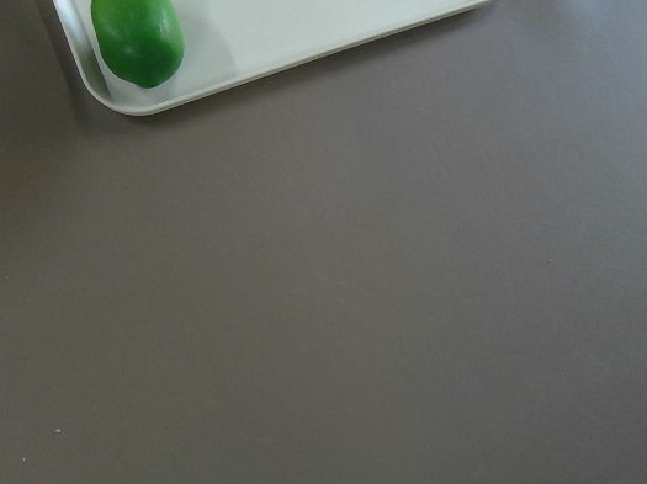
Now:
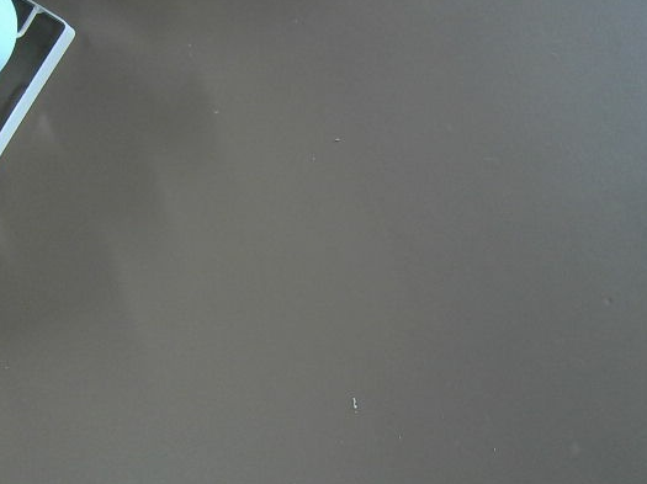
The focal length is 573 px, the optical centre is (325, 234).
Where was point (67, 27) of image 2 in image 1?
out of view
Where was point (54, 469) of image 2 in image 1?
out of view
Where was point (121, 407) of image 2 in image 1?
out of view
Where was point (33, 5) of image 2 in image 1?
out of view
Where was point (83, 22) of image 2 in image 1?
out of view
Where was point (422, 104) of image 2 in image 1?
[173, 375]
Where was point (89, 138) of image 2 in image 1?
out of view
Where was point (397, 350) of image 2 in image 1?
out of view
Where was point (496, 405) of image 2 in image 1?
out of view
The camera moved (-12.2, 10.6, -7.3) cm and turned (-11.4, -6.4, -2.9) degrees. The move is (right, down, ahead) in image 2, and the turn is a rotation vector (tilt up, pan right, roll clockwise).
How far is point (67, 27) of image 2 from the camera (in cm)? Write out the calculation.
In image 1: out of view, so can't triangulate
Depth ≈ 40.8 cm
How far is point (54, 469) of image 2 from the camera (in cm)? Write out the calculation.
In image 1: out of view, so can't triangulate
Depth ≈ 41.1 cm
